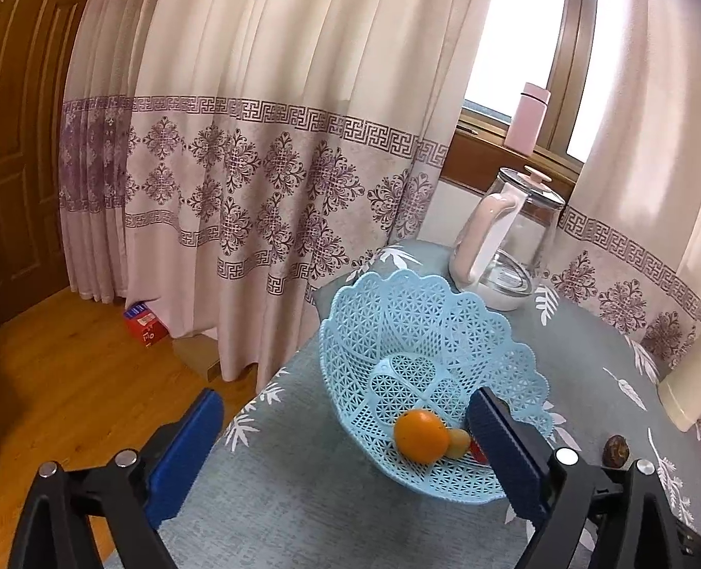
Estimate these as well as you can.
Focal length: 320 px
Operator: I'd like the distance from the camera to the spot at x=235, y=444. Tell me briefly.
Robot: Looking through the camera, the spot at x=235, y=444 is about 19.1 centimetres away.
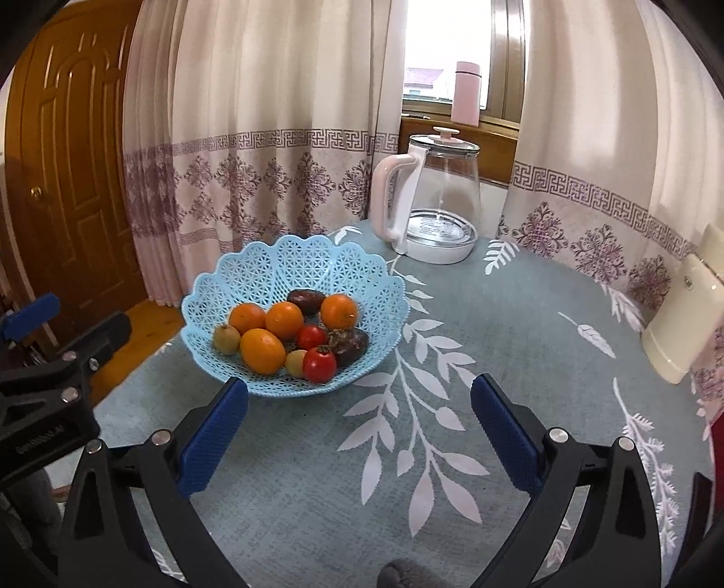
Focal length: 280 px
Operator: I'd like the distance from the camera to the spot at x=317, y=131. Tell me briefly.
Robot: Looking through the camera, the spot at x=317, y=131 is about 58.7 centimetres away.
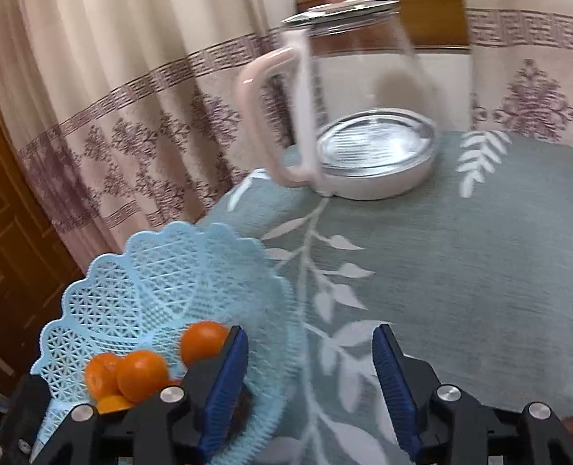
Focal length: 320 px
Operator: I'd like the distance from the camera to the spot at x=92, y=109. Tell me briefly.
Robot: Looking through the camera, the spot at x=92, y=109 is about 75.2 centimetres away.
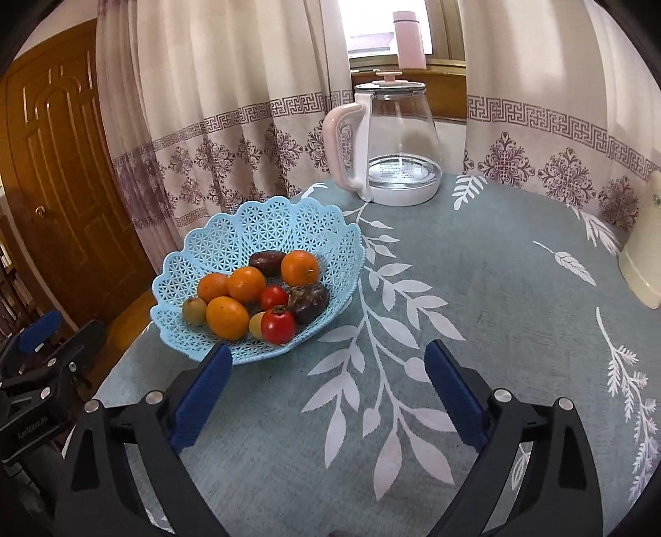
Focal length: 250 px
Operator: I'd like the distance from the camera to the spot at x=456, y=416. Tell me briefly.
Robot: Looking through the camera, the spot at x=456, y=416 is about 7.5 centimetres away.
